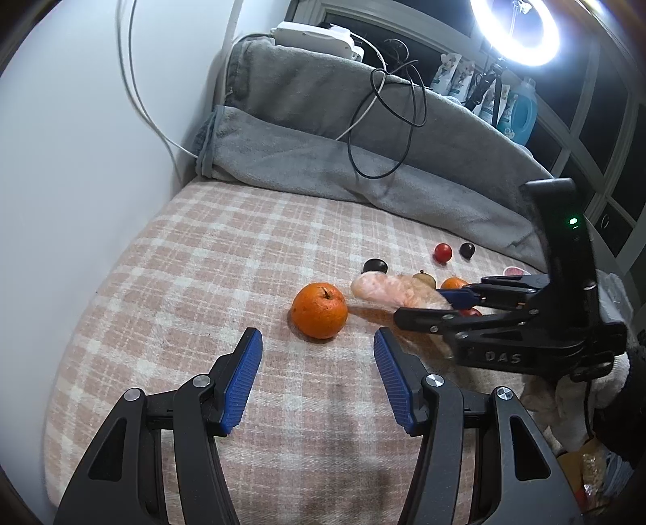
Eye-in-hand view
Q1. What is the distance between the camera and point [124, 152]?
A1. 155 millimeters

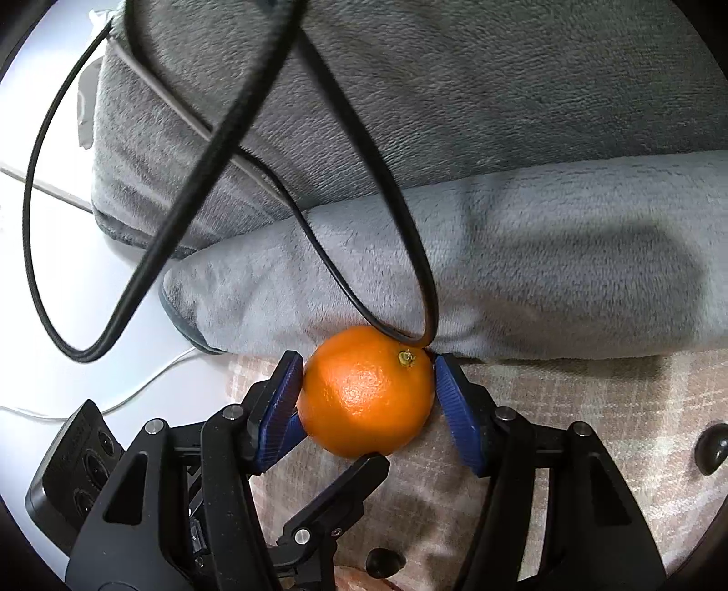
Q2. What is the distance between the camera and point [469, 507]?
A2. 102 millimeters

